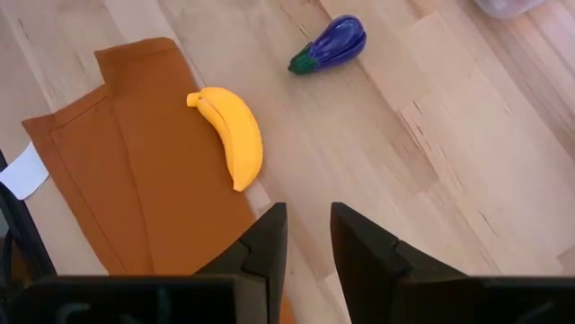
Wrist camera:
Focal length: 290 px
If the image were cropped to keep only x < width / 2, would the part of the cloth at x=134, y=171 be cut out?

no

If you sort the eggplant and the banana by x ascending, which is at index 0, the banana or the eggplant?

the banana

Turning the picture a quarter turn counterclockwise, is the banana then below or above the eggplant?

below

Going from the top of the image toward the bottom, which do you get to later: the eggplant or the banana?

the banana

Assuming x increases rightward, does the cloth at x=134, y=171 have a larger x-coordinate than the image's centre pixel?

no

